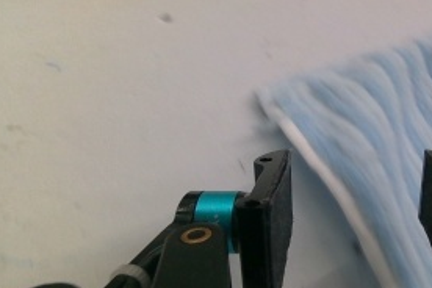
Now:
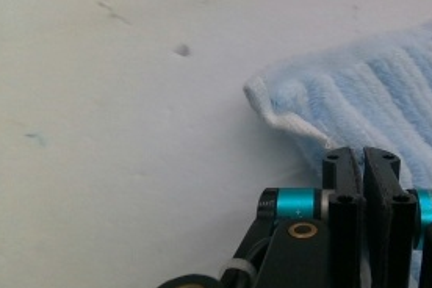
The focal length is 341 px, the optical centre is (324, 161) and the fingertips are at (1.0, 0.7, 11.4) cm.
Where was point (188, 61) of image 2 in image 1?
[170, 26]
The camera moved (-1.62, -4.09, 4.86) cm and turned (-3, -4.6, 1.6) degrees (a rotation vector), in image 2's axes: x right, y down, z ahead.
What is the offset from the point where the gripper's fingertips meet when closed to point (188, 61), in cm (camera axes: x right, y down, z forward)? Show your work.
Match in image 1: (170, 26)
Lens distortion: small
Without the rotation = (170, 26) rotated by (3, 4.6, -1.6) degrees = (195, 14)
Parallax in y = 14 − 61 = -47 px
Pixels from centre = 14 − 161 = -147 px
Depth = (focal length × move down − pixels from centre × move ahead) / parallax = (341 × (-4.09) − (-147) × 4.86) / (-47) = (-1394.69 − (-714.42)) / (-47) = -680.27 / (-47) = 14.5 cm
Right of the camera = (x − centre x) × depth / focal length = (188 − 324) × 14.5 / 341 = -5.8 cm
Down from the camera = (y − centre y) × depth / focal length = (61 − 161) × 14.5 / 341 = -4.3 cm
From the fingertips = (right, down, depth) − fingertips = (-5.8, -4.3, 14.5) − (1.0, 0.7, 11.4) = (-6.8, -5.0, 3.1) cm
If I closed now, would that point be between the fingertips? no
